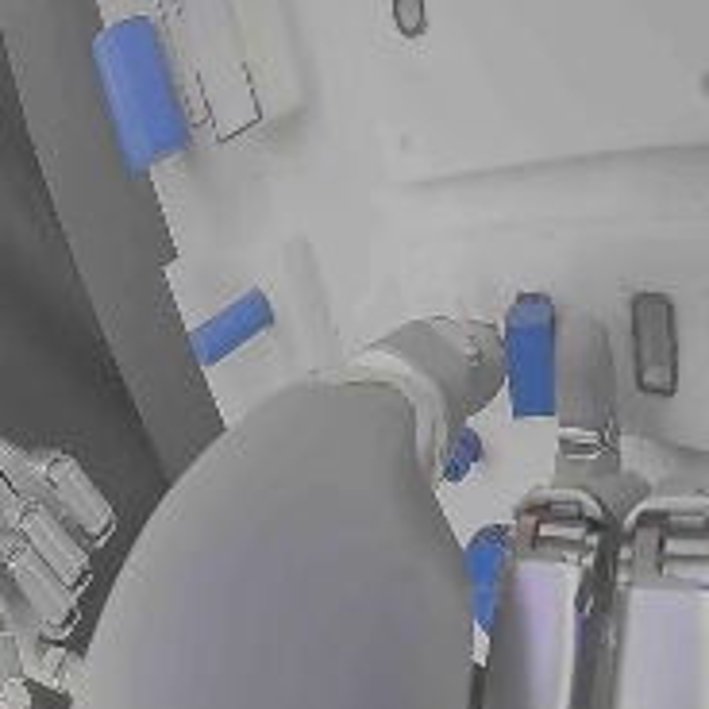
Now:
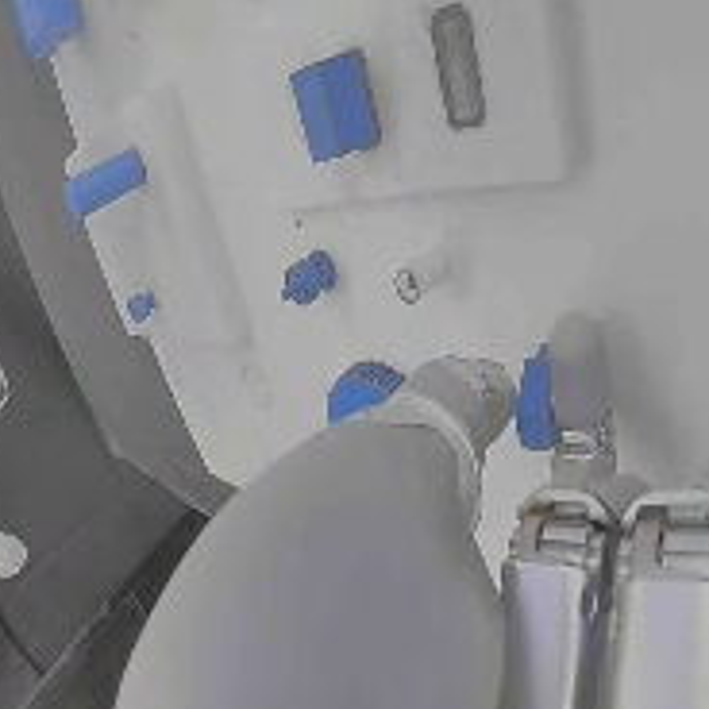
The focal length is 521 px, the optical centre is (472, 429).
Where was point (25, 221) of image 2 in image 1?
[103, 293]
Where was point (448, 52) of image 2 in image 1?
[646, 328]
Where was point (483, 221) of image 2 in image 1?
[652, 455]
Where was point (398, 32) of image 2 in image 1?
[595, 296]
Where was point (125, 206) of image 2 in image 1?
[248, 346]
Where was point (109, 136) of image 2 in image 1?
[226, 270]
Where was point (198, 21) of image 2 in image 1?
[343, 193]
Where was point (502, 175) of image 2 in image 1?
[685, 440]
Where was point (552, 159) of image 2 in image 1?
out of view
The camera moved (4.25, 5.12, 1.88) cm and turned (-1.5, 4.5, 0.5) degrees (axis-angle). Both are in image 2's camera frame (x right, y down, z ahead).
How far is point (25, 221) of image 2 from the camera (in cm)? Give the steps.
In image 1: (103, 293)
Lens distortion: too large to triangulate
Estimated depth: about 41.5 cm
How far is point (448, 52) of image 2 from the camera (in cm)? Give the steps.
In image 1: (646, 328)
Lens distortion: too large to triangulate
Estimated depth: about 11.8 cm
